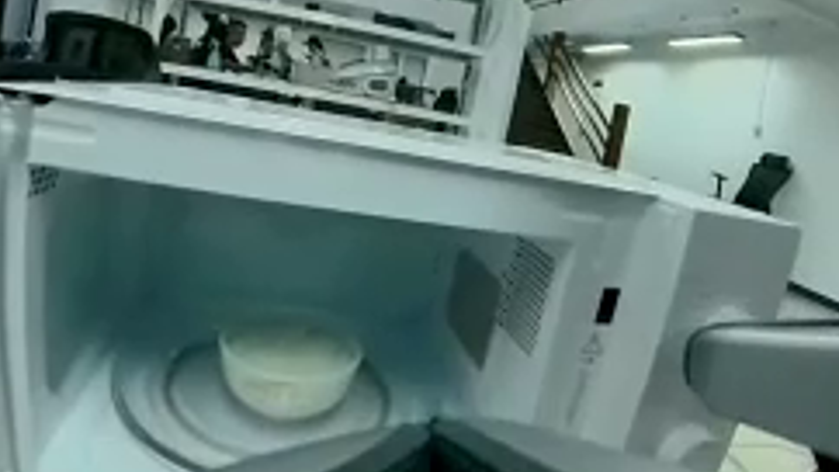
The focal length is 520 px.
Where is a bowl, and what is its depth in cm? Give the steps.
Pixel: (286, 369)
Edges: (223, 371), (355, 371)
Size in the image = 355 - 223 = 132 px
Real size: about 8.8 cm
Depth = focal length * real size / size in the image = 520 * 8.8 / 132 = 34.7 cm
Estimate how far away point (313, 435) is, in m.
0.334
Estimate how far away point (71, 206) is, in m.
0.280
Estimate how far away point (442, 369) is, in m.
0.446
